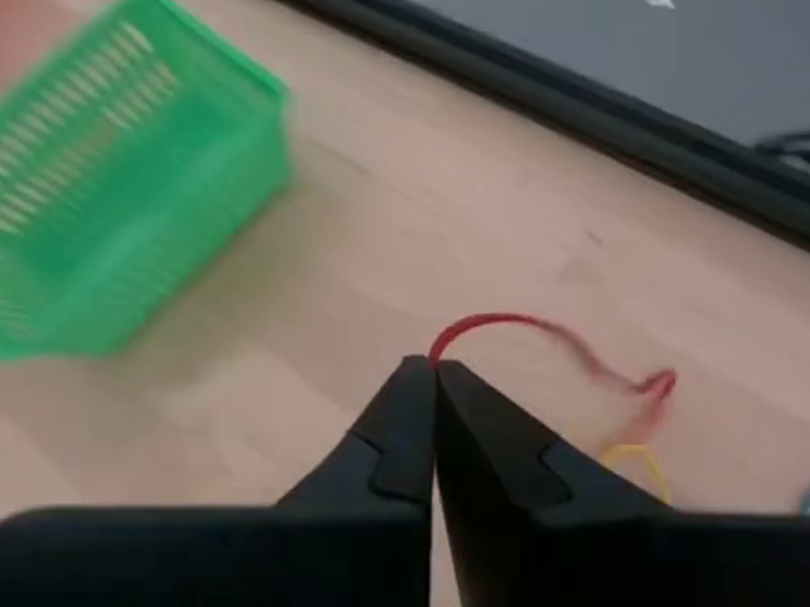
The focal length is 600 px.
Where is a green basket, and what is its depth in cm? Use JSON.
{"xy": [95, 190], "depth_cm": 30.8}
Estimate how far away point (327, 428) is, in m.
0.25
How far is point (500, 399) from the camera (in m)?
0.09
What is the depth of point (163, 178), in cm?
30.6
